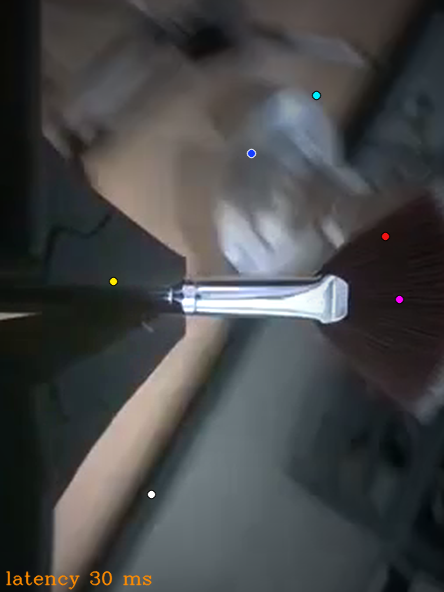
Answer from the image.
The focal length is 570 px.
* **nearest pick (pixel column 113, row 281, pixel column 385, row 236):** Pixel column 113, row 281
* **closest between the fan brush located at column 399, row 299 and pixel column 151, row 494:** The fan brush located at column 399, row 299
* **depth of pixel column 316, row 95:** 16.2 in
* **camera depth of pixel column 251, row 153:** 12.8 in
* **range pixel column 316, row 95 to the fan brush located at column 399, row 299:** 13.4 in
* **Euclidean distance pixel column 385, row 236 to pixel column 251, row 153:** 9.0 in
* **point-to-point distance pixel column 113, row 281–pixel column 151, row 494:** 14.2 in
